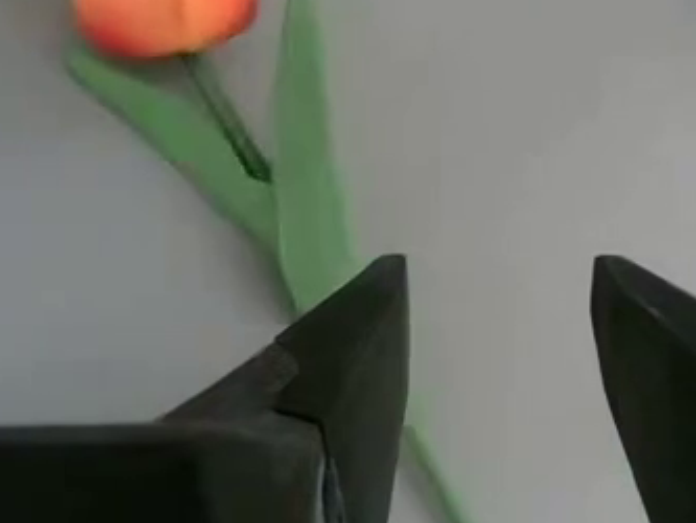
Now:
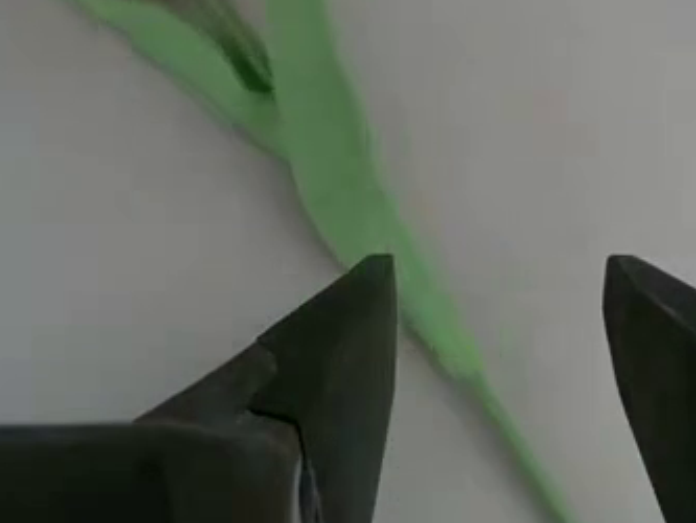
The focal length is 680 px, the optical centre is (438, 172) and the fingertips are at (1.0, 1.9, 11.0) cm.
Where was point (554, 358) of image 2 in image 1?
[475, 416]
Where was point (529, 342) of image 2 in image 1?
[455, 401]
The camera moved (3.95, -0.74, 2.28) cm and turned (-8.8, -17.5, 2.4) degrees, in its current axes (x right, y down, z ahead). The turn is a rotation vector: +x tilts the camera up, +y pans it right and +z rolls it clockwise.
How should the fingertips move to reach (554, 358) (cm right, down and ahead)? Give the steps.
In image 1: (475, 416)
Lens distortion: small
With the camera's turn undone = (475, 416) rotated by (8.8, 17.5, -2.4) degrees = (696, 309)
Disparity in x = 696 − 554 = 142 px
Pixels from centre = 696 − 438 = 258 px
Depth = (focal length × move right − pixels from centre × move ahead) / disparity = (680 × 3.95 − 258 × 2.28) / 142 = (2686 − 588.24) / 142 = 2097.76 / 142 = 14.8 cm
Right of the camera = (x − centre x) × depth / focal length = (554 − 438) × 14.8 / 680 = 2.5 cm
Down from the camera = (y − centre y) × depth / focal length = (358 − 172) × 14.8 / 680 = 4.0 cm
Offset = (right, down, depth) − fingertips = (2.5, 4.0, 14.8) − (1.0, 1.9, 11.0) = (1.5, 2.1, 3.8) cm
Between the fingers? no
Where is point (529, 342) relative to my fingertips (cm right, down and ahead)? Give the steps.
In image 1: (455, 401)
Lens distortion: small
With the camera's turn undone = (455, 401) rotated by (8.8, 17.5, -2.4) degrees = (674, 293)
Disparity in x = 674 − 529 = 145 px
Pixels from centre = 674 − 438 = 236 px
Depth = (focal length × move right − pixels from centre × move ahead) / disparity = (680 × 3.95 − 236 × 2.28) / 145 = (2686 − 538.08) / 145 = 2147.92 / 145 = 14.8 cm
Right of the camera = (x − centre x) × depth / focal length = (529 − 438) × 14.8 / 680 = 2.0 cm
Down from the camera = (y − centre y) × depth / focal length = (342 − 172) × 14.8 / 680 = 3.7 cm
Offset = (right, down, depth) − fingertips = (2.0, 3.7, 14.8) − (1.0, 1.9, 11.0) = (1.0, 1.8, 3.8) cm
Between the fingers? no
